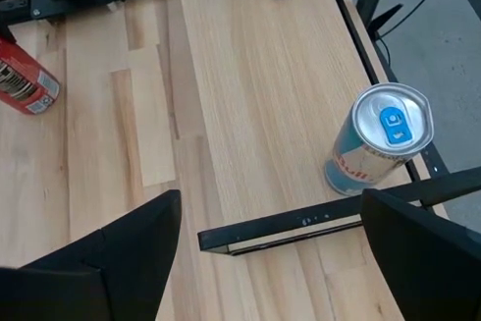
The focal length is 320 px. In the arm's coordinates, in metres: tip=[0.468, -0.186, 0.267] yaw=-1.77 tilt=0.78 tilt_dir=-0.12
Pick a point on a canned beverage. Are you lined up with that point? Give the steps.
Canned beverage: pixel (386, 133)
Going straight down, the gripper lands at: (276, 237)
Offset right in the picture ≈ 0.073 m
Offset up in the picture ≈ 0.063 m
Picture right, in the arm's axes = (cos(yaw), sin(yaw)) = (cos(-1.77), sin(-1.77)) = (-0.198, -0.980)
Picture up, in the arm's axes = (-sin(yaw), cos(yaw)) = (0.980, -0.198)
Move = offset right × picture right + offset up × picture up = 0.073 × (-0.198, -0.980) + 0.063 × (0.980, -0.198) = (0.047, -0.084) m
Target = tip + move = (0.468, -0.186) + (0.047, -0.084) = (0.515, -0.270) m
Length of the move = √(0.047² + (-0.084)²) = 0.096 m
Lined up (within 0.02 m)? 0.096 ≥ 0.02, so no
